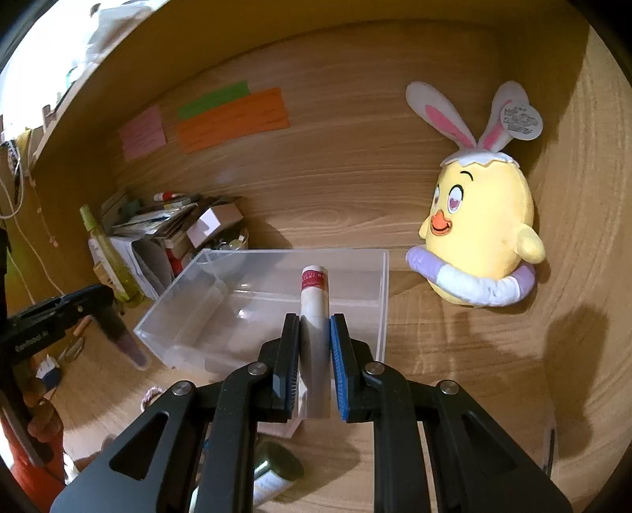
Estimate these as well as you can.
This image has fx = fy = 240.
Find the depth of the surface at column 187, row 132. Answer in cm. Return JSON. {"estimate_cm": 34.1}
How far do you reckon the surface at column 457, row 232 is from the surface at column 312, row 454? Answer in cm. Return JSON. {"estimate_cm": 24.6}
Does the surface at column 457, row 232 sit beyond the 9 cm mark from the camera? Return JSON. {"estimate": true}
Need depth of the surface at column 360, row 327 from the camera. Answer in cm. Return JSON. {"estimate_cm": 27.1}
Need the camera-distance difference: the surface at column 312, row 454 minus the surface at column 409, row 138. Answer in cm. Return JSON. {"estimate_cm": -11.7}
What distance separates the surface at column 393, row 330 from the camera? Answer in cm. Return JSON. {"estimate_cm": 26.1}
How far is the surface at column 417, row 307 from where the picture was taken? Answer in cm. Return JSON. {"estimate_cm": 27.8}
